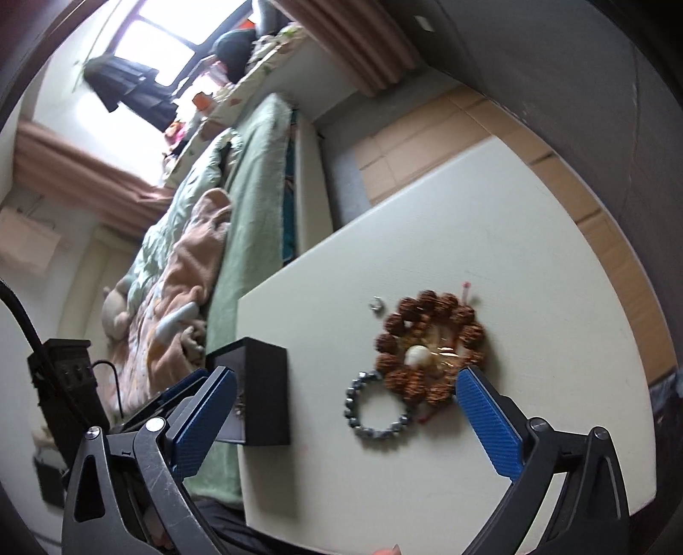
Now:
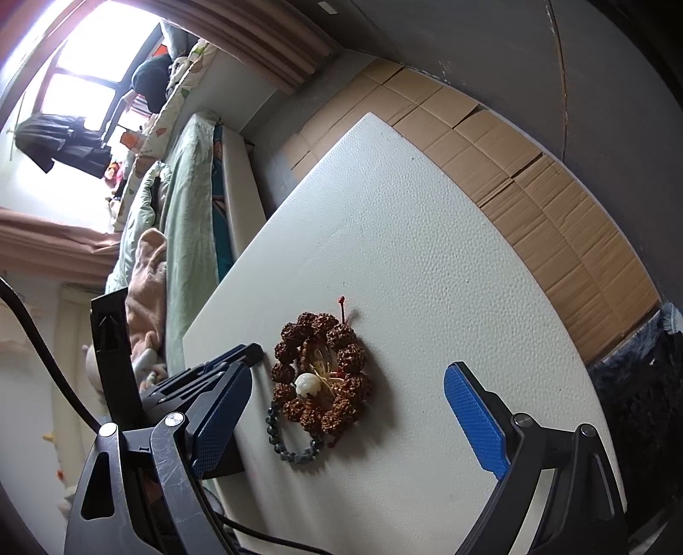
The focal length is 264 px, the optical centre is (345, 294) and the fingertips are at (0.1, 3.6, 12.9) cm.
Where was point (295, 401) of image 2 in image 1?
[402, 371]
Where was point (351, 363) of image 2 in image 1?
[474, 341]
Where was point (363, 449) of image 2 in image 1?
[458, 427]
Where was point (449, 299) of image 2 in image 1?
[559, 302]
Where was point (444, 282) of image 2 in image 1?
[557, 288]
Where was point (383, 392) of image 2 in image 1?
[493, 374]
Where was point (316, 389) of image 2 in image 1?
[427, 362]
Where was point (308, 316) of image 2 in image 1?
[432, 294]
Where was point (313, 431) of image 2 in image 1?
[411, 404]
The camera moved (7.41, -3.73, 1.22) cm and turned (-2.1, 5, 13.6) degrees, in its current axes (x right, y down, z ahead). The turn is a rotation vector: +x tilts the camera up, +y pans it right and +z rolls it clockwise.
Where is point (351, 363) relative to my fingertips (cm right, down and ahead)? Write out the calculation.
Match in image 1: (474, 341)
Lens distortion: too large to triangulate
Depth by eye ≈ 15.5 cm
Right of the camera ≈ 0.3 cm
Down from the camera ≈ 4.2 cm
Offset = (right, down, depth) - fingertips = (0.3, 4.2, 15.5) - (0.1, 3.6, 12.9) = (0.2, 0.6, 2.6) cm
Between the fingers? no
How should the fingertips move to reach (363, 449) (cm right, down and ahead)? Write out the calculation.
Match in image 1: (458, 427)
Lens distortion: too large to triangulate
Depth by eye ≈ 15.7 cm
Right of the camera ≈ 1.2 cm
Down from the camera ≈ 10.6 cm
Offset = (right, down, depth) - fingertips = (1.2, 10.6, 15.7) - (0.1, 3.6, 12.9) = (1.1, 7.0, 2.8) cm
Between the fingers? no
